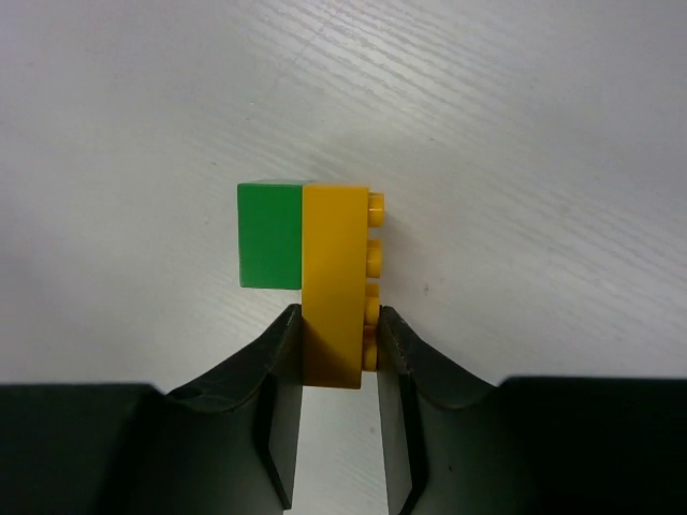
distance from the yellow-orange brick at column 336, row 258 to the green brick at column 271, row 236: 2.0 cm
distance from the surface at column 623, row 313 to the surface at column 333, row 153: 12.9 cm
distance from the surface at column 344, row 254 to the surface at column 112, row 199: 13.2 cm
distance from the surface at column 98, row 498 to the surface at column 549, row 328: 16.9 cm
further back: the surface at column 549, row 328 or the yellow-orange brick at column 336, row 258: the surface at column 549, row 328
larger camera distance the surface at column 98, row 498 or the surface at column 344, row 254: the surface at column 344, row 254
distant one of the green brick at column 271, row 236, the surface at column 623, row 313: the surface at column 623, row 313
